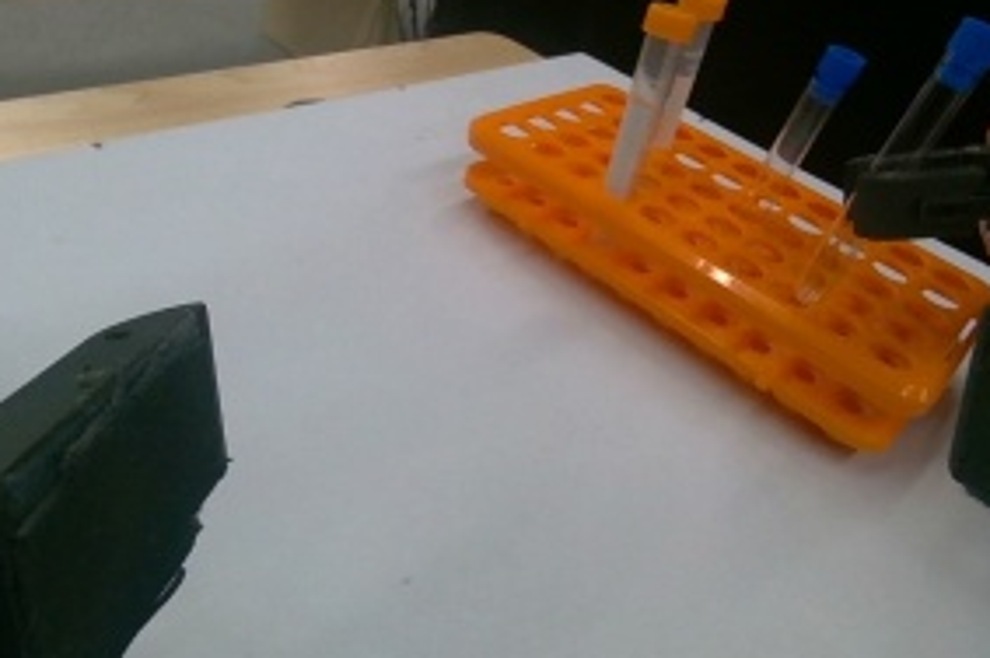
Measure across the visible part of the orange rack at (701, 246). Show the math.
Actual size ≈ 23.8 cm
Edges: (475, 125), (946, 380)
Size in pixels = sqrt((946 - 475)^2 + (380 - 125)^2) = 536 px
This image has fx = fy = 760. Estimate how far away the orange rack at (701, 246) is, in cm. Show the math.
Distance = focal length * actual size / size in pixels = 760 * 23.8 / 536 = 33.7 cm
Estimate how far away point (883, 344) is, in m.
0.303
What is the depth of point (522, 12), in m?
1.457
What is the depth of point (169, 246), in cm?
33.3
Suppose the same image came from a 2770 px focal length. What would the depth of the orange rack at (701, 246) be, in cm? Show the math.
Distance = focal length * actual size / size in pixels = 2770 * 23.8 / 536 = 123.0 cm
